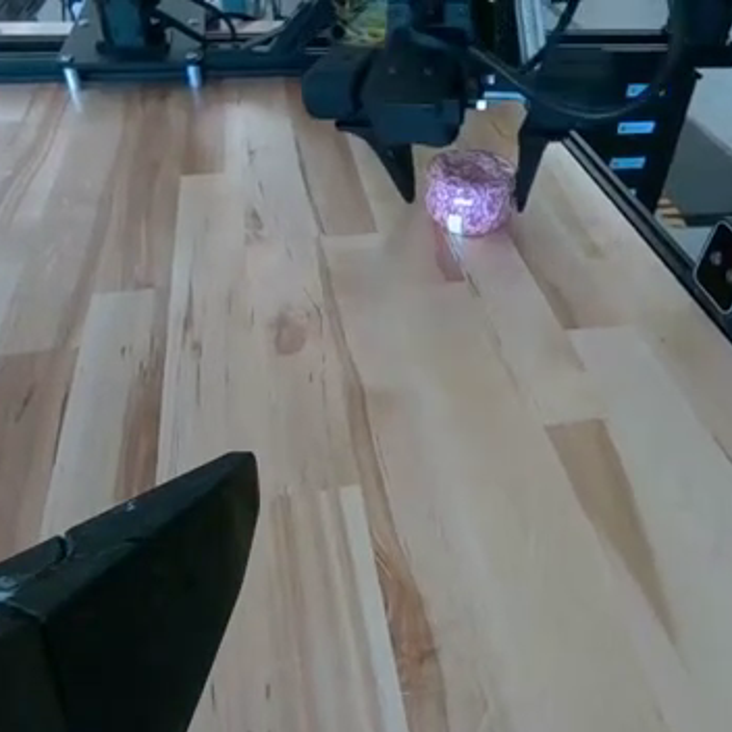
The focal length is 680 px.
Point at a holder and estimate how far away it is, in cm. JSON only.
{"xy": [473, 190], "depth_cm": 44.2}
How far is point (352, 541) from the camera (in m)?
0.28
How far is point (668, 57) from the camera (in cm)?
75.0
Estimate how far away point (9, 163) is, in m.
0.51
